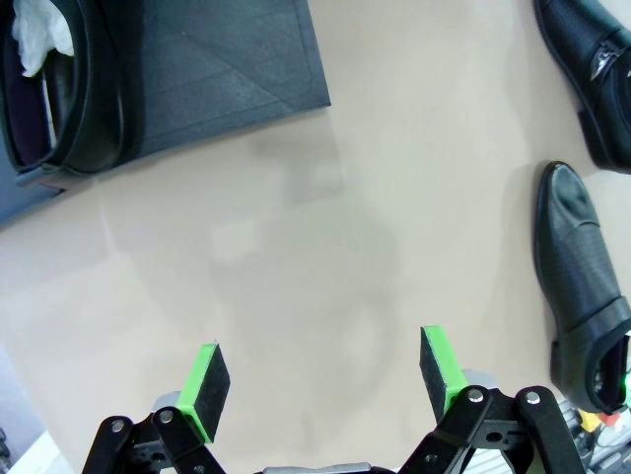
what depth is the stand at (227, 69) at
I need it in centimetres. 21.6
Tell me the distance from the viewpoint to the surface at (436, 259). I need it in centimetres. 31.5
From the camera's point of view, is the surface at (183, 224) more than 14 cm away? yep
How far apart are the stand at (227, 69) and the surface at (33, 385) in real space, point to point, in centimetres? 42.7
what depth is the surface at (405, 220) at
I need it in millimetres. 308
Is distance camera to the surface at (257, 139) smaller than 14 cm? nope
